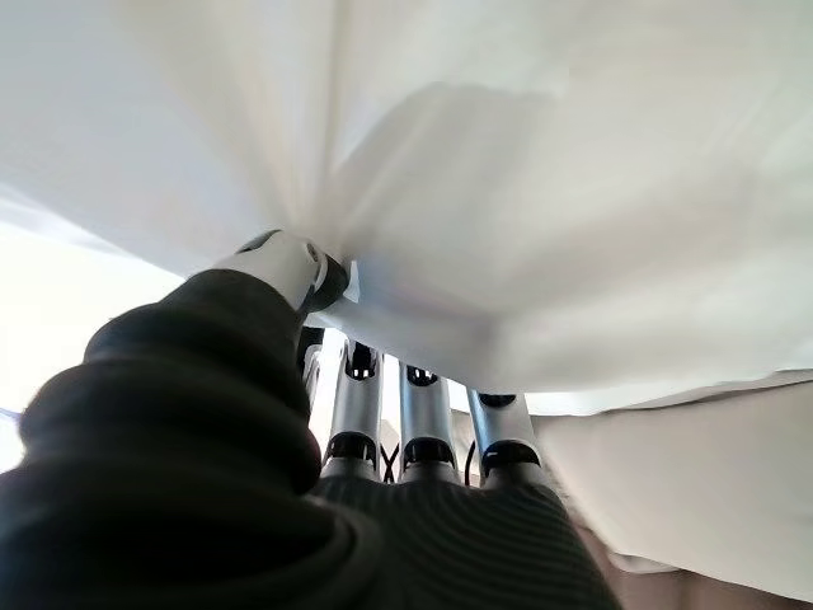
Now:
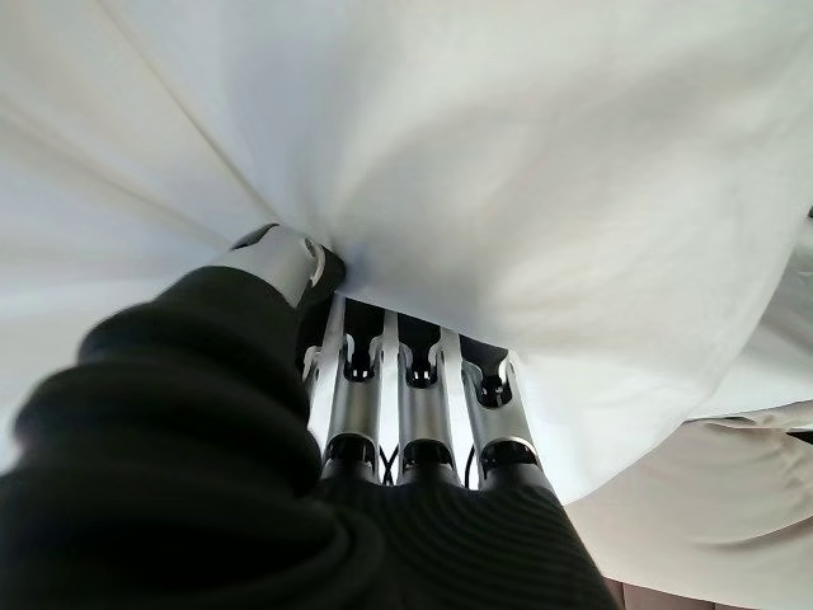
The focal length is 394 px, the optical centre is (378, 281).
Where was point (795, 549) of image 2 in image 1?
out of view
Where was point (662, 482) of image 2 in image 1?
[802, 444]
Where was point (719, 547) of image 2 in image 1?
out of view
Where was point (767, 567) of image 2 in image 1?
out of view
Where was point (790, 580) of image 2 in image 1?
out of view
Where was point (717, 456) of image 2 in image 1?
out of view
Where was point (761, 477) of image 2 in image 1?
out of view
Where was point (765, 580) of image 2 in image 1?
out of view
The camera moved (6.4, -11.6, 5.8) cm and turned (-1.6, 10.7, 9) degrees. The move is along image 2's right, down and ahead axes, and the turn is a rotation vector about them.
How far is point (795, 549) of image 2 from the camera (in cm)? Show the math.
Same point in image 1: out of view, so can't triangulate
Estimated depth ≈ 40.0 cm
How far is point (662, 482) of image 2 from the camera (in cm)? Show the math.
Same point in image 1: (802, 444)
Lens distortion: too large to triangulate
Estimated depth ≈ 41.4 cm
